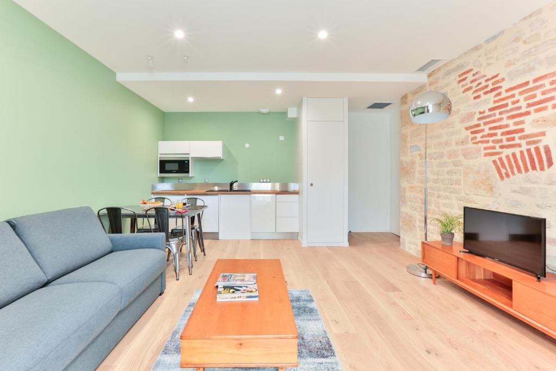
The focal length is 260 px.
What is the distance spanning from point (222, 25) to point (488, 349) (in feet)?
11.5

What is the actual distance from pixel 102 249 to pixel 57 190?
887 mm

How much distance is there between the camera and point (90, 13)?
2.45 metres

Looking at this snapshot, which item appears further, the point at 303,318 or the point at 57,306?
the point at 303,318

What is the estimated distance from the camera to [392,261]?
3752 millimetres

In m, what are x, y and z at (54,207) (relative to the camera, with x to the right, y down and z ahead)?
(-2.30, 0.23, 2.71)

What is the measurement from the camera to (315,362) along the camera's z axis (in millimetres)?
1680

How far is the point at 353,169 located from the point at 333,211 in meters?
1.47

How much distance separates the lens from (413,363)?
1.70m

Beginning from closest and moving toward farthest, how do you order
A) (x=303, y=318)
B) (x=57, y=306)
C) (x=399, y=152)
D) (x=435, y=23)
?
1. (x=57, y=306)
2. (x=303, y=318)
3. (x=435, y=23)
4. (x=399, y=152)

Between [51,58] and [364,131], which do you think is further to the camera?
[364,131]

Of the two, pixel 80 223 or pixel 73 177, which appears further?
pixel 73 177

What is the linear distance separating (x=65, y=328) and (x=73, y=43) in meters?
3.06

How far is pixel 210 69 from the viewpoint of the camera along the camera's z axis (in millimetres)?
3645

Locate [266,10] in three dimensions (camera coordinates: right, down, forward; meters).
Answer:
(-0.10, -1.59, 2.41)

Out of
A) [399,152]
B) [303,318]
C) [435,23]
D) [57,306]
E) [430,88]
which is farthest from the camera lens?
[399,152]

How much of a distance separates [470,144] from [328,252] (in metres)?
2.40

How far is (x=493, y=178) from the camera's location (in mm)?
2779

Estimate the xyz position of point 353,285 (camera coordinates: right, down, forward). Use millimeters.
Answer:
(831, 1104, 2918)

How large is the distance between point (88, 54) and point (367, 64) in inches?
138

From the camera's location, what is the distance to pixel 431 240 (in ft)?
12.3

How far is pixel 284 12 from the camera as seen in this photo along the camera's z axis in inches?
96.1

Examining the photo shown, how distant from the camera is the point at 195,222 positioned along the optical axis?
5.05 meters
